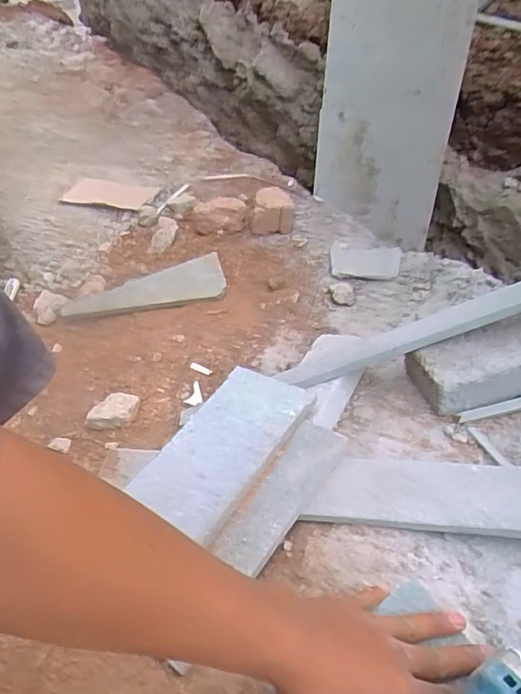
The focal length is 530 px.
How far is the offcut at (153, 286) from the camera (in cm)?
96.8
